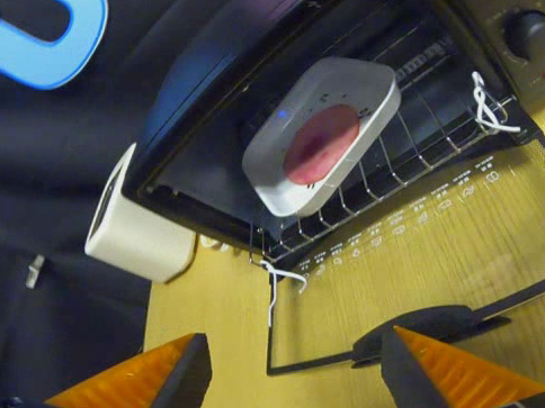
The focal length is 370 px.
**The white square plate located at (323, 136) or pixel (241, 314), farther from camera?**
pixel (241, 314)

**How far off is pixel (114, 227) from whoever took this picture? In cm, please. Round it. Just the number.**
48

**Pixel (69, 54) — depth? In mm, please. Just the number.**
598

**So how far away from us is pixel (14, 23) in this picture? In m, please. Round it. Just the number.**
0.52

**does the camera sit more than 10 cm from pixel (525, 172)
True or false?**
True

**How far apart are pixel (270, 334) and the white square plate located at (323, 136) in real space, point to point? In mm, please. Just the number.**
216

